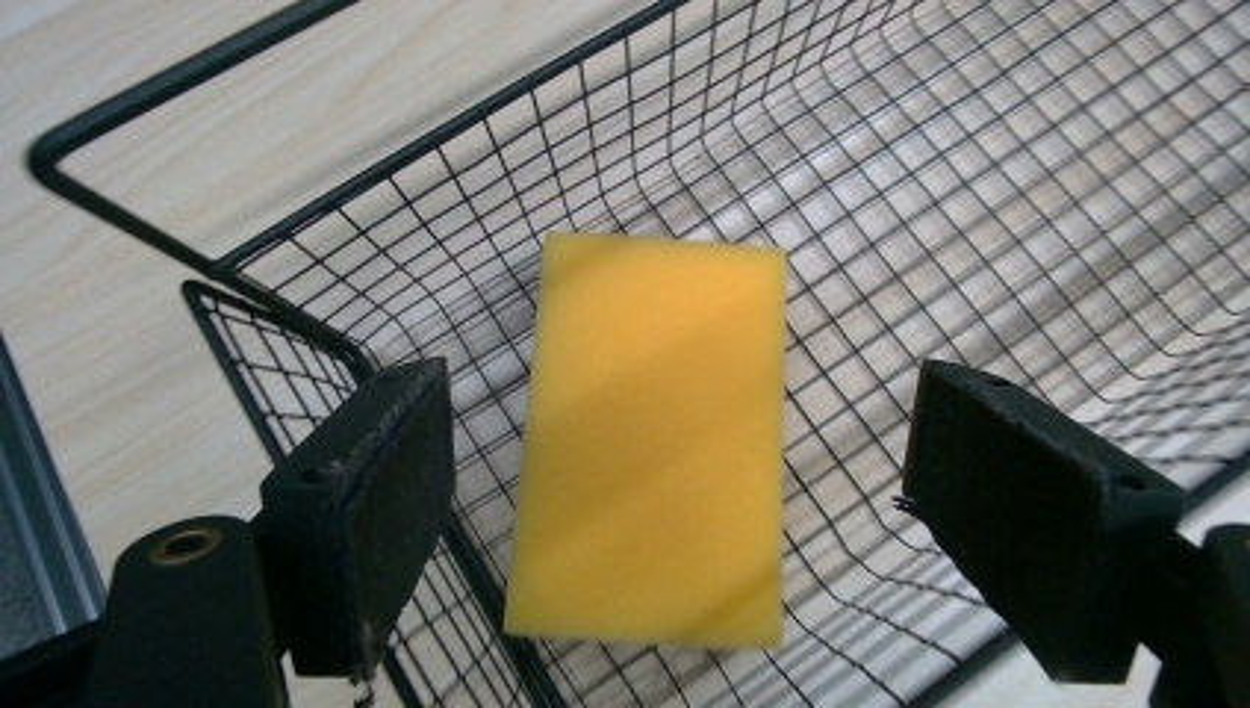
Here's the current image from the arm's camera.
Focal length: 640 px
sponge (x, y): (650, 441)
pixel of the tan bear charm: No tan bear charm in view
